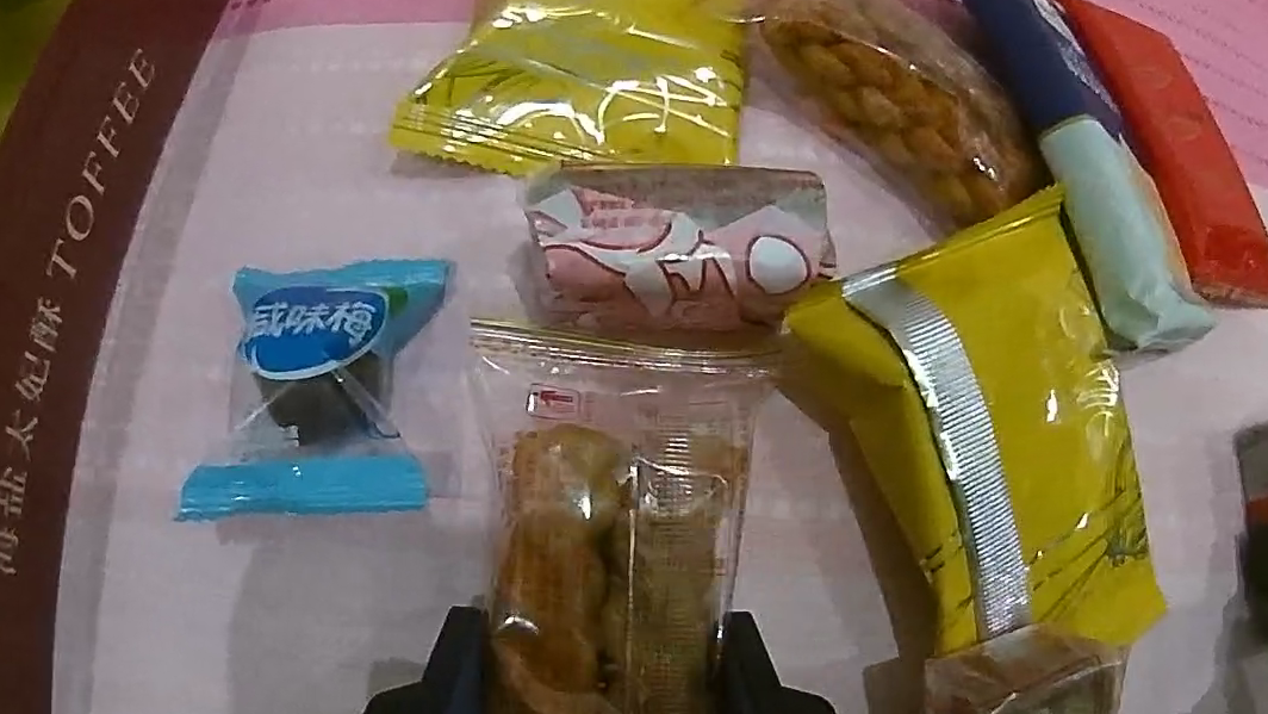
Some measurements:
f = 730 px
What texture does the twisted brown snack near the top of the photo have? Braided and bumpy
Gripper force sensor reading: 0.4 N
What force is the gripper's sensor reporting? The gripper's sensor is reporting a force of 0.4 N.
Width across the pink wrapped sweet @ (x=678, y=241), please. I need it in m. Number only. 0.027
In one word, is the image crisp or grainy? Grainy
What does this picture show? Several individually wrapped snacks and sweets lie on a pale pink printed surface, with black gripper fingers around a clear packet at the bottom.
